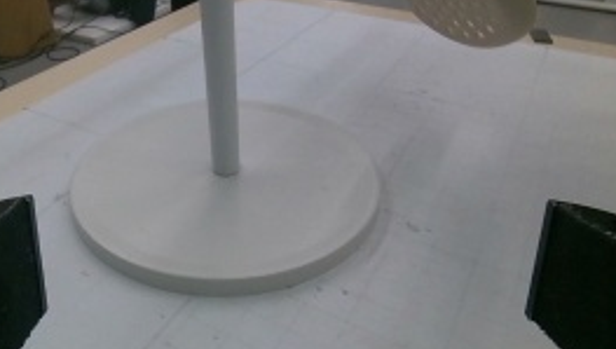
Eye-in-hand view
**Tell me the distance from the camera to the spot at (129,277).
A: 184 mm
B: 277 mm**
B

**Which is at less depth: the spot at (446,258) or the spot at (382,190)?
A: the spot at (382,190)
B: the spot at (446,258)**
B

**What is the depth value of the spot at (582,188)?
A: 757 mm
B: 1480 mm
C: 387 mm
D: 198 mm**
C

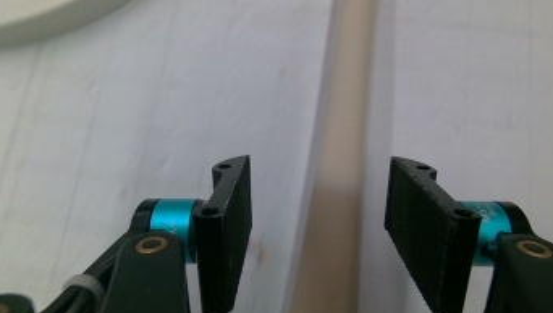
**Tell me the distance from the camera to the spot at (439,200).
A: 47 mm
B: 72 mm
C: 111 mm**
B

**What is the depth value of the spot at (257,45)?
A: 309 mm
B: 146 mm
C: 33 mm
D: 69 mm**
B

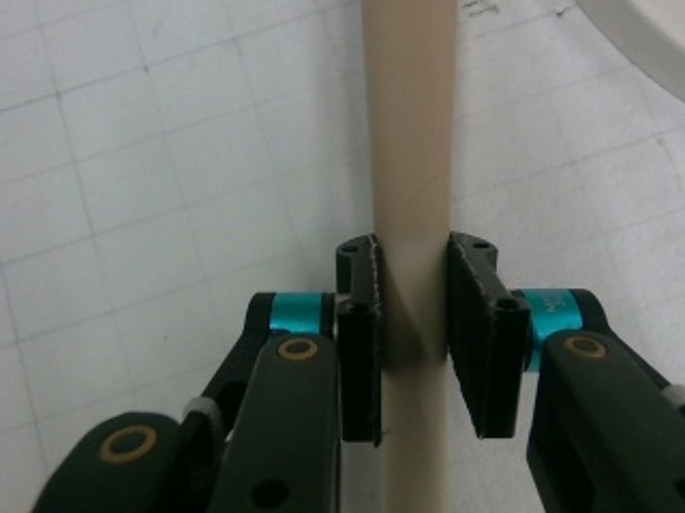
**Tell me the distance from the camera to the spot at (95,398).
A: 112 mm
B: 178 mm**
A

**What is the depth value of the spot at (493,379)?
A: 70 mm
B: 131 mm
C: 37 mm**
A

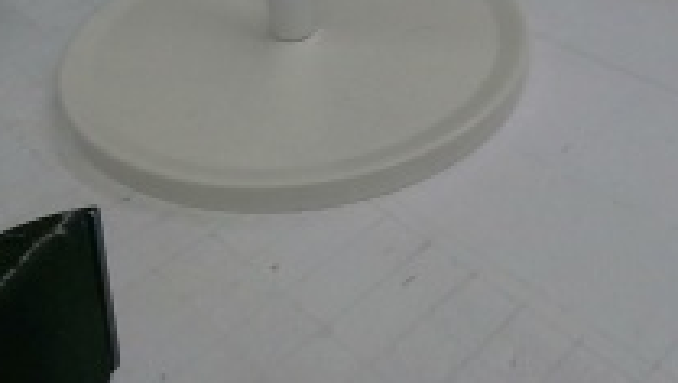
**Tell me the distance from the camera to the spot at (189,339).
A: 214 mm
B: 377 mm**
A

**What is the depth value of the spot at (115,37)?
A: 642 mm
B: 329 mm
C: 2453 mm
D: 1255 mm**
B

